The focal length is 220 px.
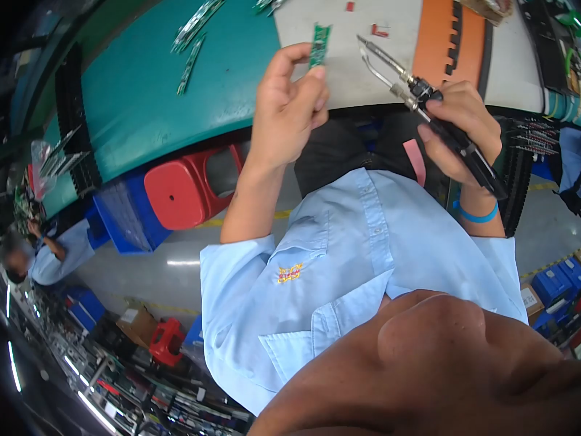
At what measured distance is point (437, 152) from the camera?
17.3 cm

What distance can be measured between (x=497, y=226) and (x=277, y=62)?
1.373 ft

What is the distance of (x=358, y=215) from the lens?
1.167ft

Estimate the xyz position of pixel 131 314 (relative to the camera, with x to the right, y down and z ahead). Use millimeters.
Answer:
(-1819, 1078, 1872)

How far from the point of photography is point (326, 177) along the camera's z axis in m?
0.510

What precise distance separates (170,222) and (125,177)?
37.6 centimetres

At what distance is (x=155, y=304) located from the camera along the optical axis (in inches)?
75.52

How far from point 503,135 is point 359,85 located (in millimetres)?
577

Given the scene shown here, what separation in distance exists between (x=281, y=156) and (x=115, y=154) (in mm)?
410

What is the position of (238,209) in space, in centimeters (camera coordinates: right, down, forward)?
(-7.1, -1.1, 30.1)

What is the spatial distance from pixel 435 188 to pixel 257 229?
1.488 feet

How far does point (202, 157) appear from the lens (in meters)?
0.772

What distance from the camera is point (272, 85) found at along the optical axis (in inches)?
7.25

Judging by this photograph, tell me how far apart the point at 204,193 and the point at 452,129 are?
2.464 ft

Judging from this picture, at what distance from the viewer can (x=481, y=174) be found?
0.506 feet

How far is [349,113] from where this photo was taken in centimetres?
53.1

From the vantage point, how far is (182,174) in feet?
2.279

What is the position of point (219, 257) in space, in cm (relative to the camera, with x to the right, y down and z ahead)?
(-11.3, 6.3, 33.9)
